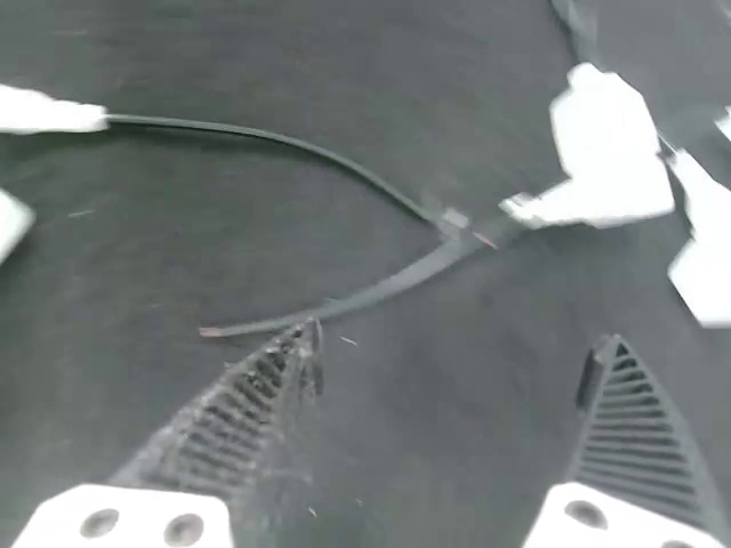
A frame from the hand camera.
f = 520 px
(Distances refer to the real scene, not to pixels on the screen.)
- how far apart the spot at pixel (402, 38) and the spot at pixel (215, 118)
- 8.2 cm.
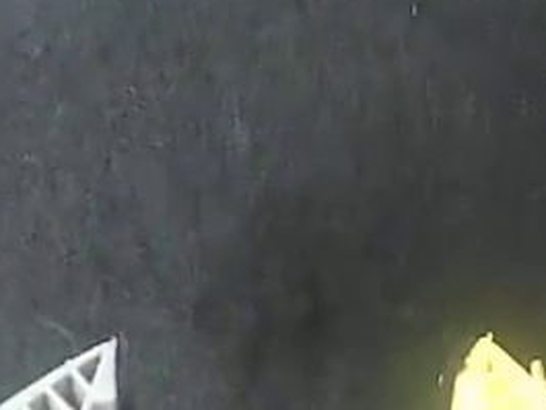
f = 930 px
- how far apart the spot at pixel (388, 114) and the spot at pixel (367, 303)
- 3.5 cm.
